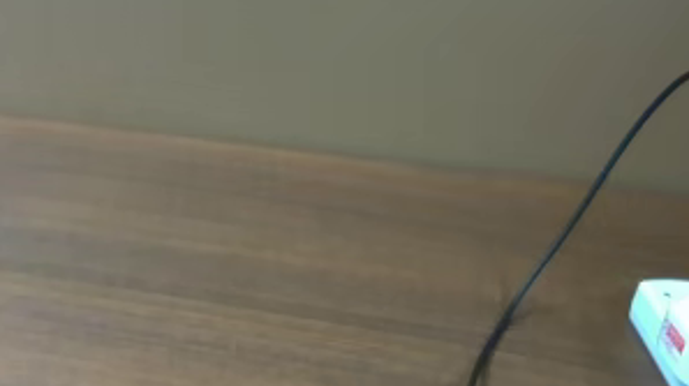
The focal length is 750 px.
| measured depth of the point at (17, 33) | 623 millimetres |
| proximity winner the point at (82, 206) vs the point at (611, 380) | the point at (611, 380) |
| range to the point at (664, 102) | 590 millimetres |
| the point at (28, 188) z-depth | 534 millimetres |
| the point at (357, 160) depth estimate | 623 millimetres |
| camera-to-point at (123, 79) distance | 631 millimetres |
